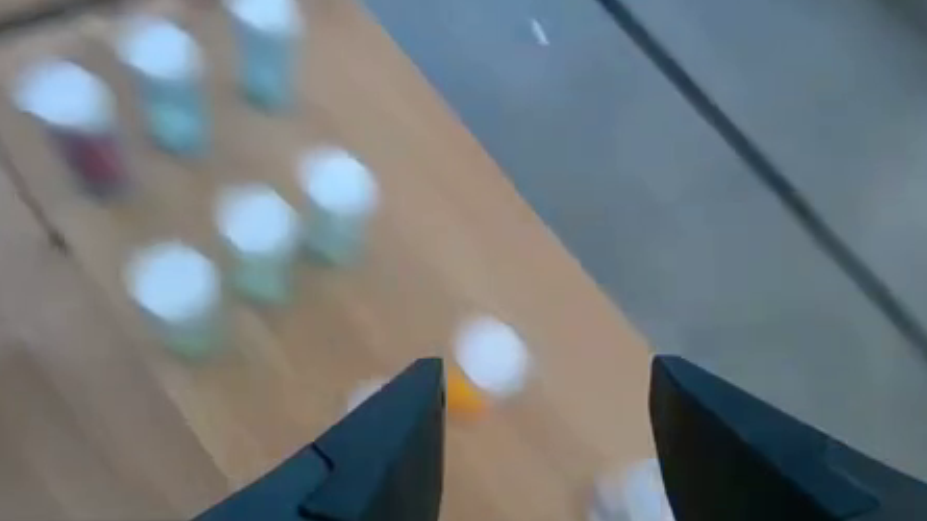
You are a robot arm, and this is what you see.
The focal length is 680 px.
Operator: Distance of the ribbed white cap located at 61,92 from the gripper fingertips?
Robot: approximately 23.9 centimeters
Operator: how far to the bottle located at 159,51 from the fingertips
Robot: approximately 24.1 centimeters
